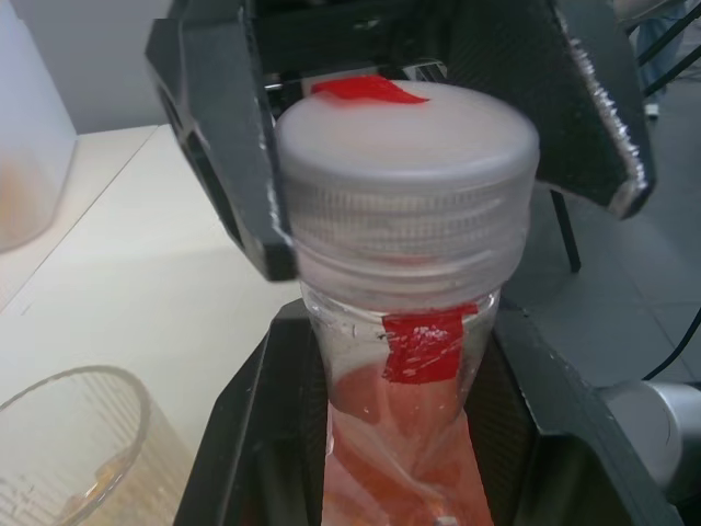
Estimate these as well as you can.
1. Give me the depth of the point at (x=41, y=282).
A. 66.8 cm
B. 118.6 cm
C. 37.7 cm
C
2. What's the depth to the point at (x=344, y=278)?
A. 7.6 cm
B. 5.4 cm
B
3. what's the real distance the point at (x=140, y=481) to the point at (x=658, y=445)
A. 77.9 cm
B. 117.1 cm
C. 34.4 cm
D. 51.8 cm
C
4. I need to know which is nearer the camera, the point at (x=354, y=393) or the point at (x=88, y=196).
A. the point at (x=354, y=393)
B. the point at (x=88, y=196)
A
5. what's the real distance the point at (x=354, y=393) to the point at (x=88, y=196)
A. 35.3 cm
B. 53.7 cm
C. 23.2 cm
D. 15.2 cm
B
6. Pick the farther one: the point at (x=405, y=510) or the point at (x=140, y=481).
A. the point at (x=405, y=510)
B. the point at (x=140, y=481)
B
